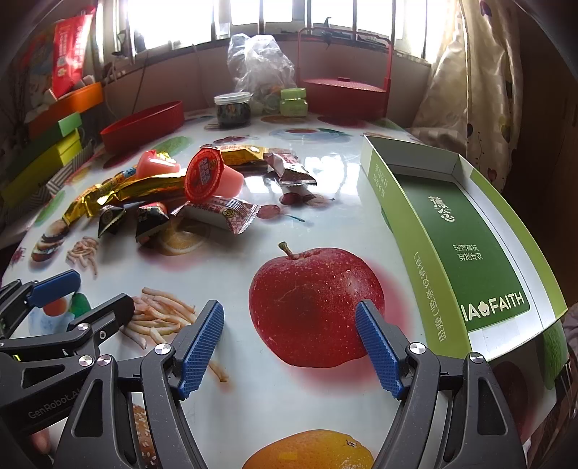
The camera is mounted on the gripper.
(1) Let me know the depth of the point at (184, 256).
Solution: 15 cm
(2) If I'm looking through this camera, how far away is the green open box at (462, 235)?
Solution: 16 cm
(3) Find the depth of the point at (477, 241).
Solution: 15 cm
(4) Tell me the distance from the viewpoint to the point at (358, 150).
Solution: 28 cm
(5) Which is further into the scene, the point at (306, 331) or the point at (392, 113)?
Solution: the point at (392, 113)
